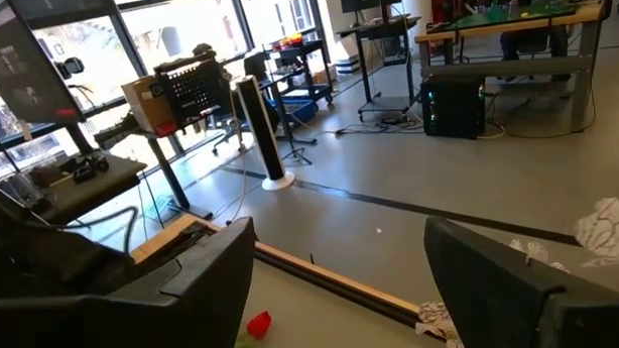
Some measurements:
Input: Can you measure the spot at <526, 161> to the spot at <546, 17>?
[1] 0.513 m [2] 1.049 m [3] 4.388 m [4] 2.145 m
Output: 2
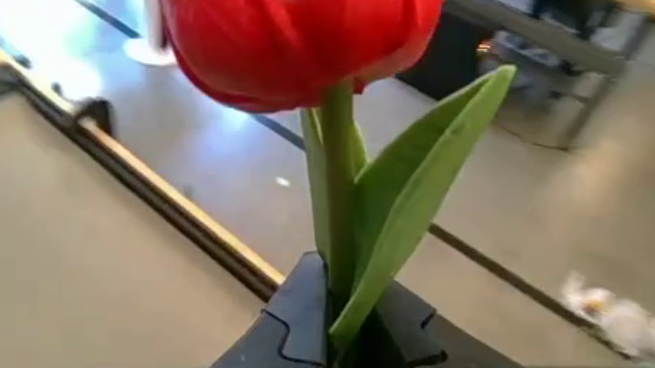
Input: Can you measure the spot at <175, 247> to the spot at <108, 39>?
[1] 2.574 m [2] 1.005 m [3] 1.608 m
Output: 1
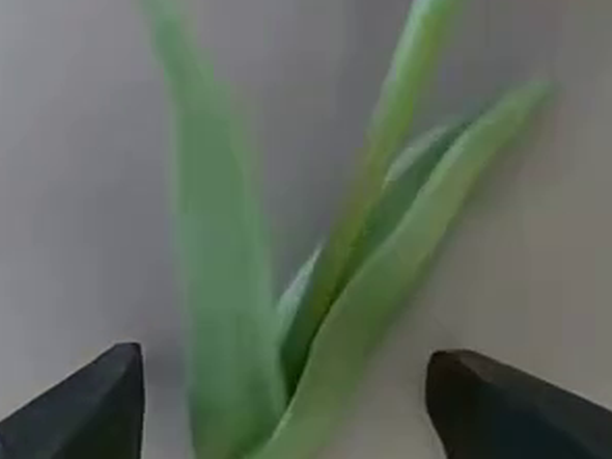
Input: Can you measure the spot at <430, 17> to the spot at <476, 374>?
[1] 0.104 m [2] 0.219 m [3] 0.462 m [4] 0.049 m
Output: 4
